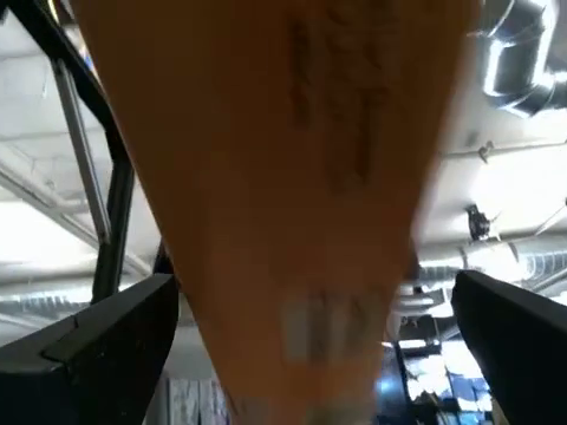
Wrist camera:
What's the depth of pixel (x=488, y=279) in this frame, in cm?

~9.3 cm

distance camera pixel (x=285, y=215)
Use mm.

~80 mm

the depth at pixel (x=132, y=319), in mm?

~80 mm

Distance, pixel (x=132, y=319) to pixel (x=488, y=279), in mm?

~83 mm

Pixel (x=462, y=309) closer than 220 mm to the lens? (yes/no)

yes

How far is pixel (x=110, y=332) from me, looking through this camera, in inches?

~2.8 in

